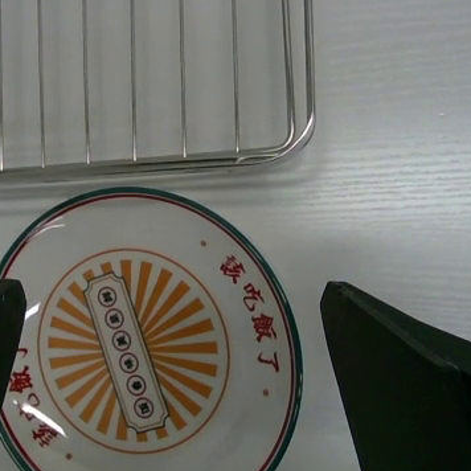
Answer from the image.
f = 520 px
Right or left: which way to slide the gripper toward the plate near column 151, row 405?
Left
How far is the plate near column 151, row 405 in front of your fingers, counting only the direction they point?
About 1.4 inches
